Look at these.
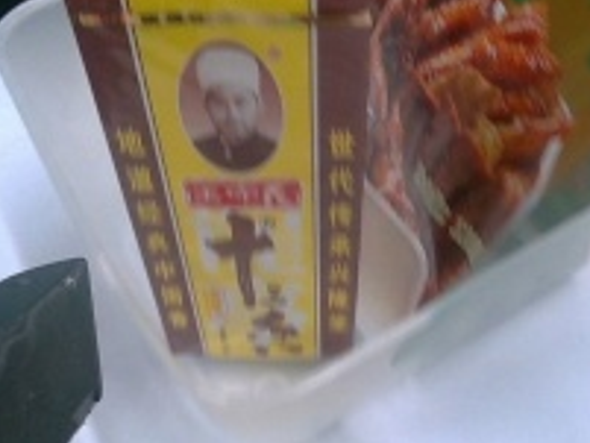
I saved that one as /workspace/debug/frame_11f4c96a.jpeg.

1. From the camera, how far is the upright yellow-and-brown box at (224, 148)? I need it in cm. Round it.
14
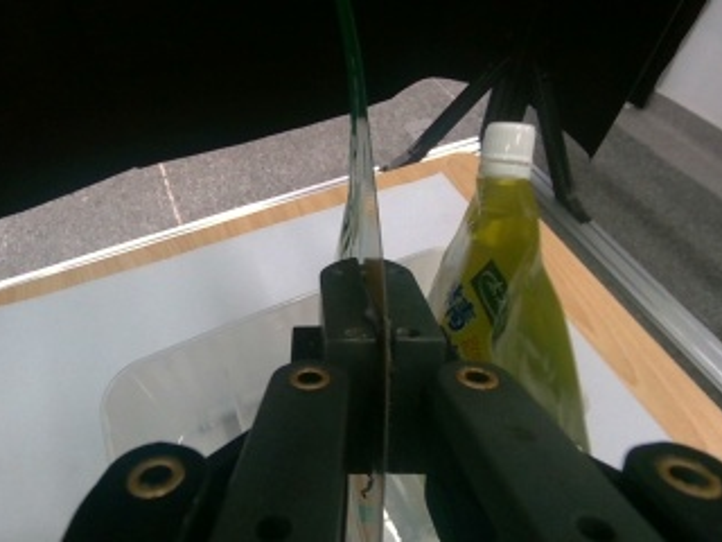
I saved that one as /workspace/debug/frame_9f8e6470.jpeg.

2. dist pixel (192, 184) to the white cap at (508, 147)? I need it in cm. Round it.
136
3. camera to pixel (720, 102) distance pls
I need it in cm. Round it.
146
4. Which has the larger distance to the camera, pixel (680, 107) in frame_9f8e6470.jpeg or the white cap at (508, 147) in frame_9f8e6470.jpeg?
pixel (680, 107) in frame_9f8e6470.jpeg
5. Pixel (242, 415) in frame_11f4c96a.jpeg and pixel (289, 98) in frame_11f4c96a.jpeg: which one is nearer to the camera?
pixel (289, 98) in frame_11f4c96a.jpeg
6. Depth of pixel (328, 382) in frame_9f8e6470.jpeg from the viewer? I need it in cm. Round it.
7
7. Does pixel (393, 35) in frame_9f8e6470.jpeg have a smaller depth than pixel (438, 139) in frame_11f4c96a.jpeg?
no
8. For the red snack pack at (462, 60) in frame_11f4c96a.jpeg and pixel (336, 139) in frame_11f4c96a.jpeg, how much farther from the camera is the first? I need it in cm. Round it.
4
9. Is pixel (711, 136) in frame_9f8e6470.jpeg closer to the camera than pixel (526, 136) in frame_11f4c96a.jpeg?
no
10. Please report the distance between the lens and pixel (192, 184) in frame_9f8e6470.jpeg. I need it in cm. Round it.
142
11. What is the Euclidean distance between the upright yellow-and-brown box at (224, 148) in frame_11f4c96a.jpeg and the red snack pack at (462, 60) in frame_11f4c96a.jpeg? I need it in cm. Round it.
8
